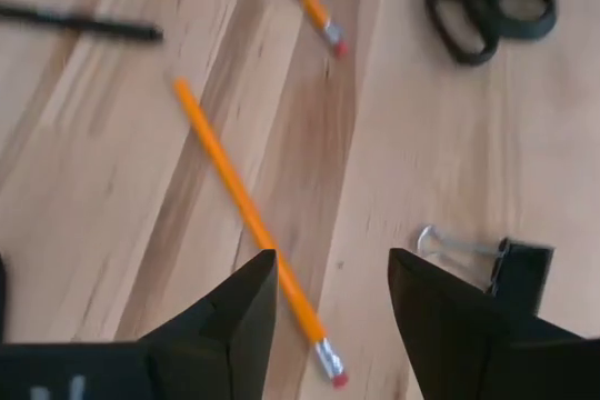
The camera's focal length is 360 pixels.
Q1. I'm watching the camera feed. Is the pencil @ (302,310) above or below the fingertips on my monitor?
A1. below

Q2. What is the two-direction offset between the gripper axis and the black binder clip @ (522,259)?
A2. right: 0.086 metres, down: 0.024 metres

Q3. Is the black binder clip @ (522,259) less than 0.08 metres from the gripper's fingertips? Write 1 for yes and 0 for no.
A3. 0

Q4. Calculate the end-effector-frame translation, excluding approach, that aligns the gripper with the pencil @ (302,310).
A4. left: 0.011 metres, down: 0.046 metres

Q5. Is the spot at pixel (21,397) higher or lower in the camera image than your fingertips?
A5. lower

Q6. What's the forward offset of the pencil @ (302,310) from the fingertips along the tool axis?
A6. approx. 0.036 metres

